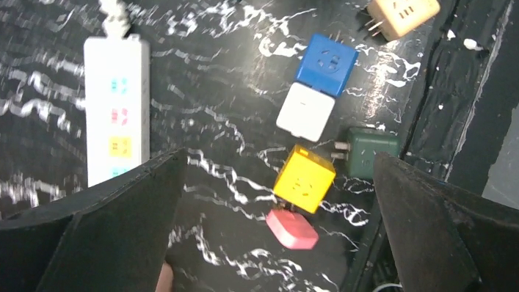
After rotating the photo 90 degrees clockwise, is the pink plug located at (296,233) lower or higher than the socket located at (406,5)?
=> higher
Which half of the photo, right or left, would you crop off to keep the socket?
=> left
